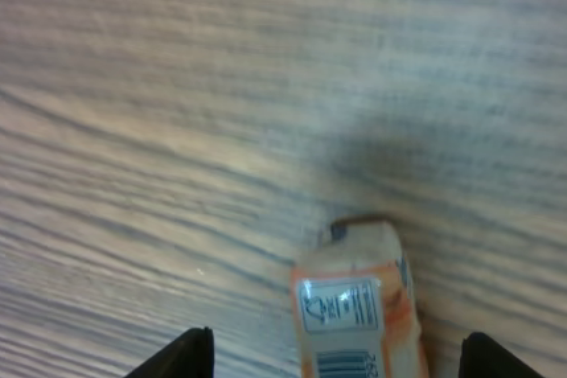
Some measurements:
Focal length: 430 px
The in-plane displacement between the gripper axis and the barcode at [348, 370] amounts to 0.2cm to the right and 0.7cm down.
The camera is separated from the barcode at [348, 370] by 9.9cm.
